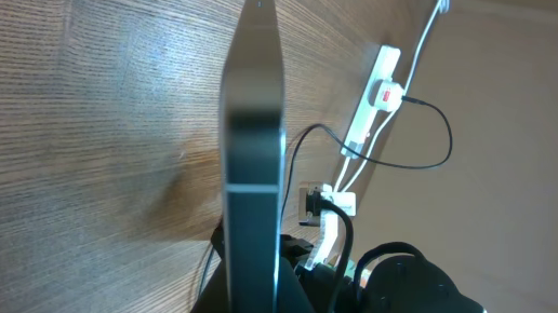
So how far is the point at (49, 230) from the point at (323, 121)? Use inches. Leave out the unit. 14.8
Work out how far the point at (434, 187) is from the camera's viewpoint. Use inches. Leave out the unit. 36.9
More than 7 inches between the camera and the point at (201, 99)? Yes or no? yes
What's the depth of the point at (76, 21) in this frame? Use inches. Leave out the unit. 6.2
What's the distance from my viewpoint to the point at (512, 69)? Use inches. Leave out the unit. 32.8
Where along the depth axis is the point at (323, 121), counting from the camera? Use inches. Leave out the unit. 19.7
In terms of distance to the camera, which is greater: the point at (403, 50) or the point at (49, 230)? point at (403, 50)
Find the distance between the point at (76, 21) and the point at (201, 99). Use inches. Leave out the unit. 4.3
